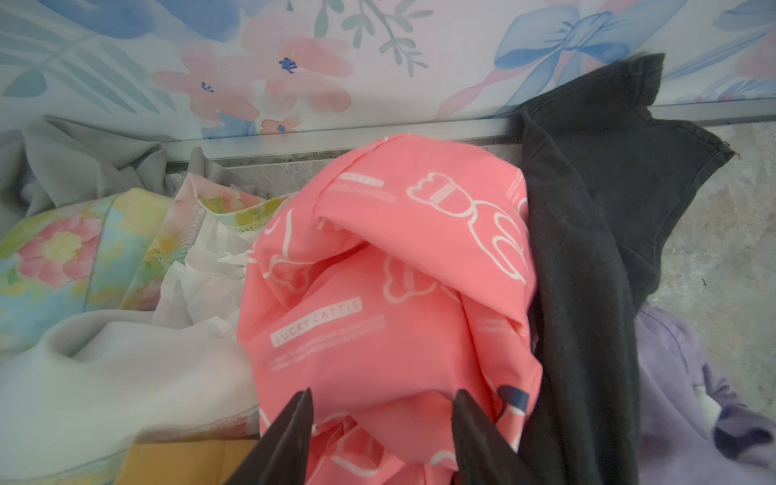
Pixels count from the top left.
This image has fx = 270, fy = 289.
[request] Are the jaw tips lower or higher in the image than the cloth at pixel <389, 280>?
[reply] lower
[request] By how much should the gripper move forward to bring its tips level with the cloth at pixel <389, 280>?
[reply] 34 millimeters
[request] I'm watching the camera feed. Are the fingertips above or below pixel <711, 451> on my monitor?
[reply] above
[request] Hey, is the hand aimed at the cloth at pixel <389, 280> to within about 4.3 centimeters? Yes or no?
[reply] yes
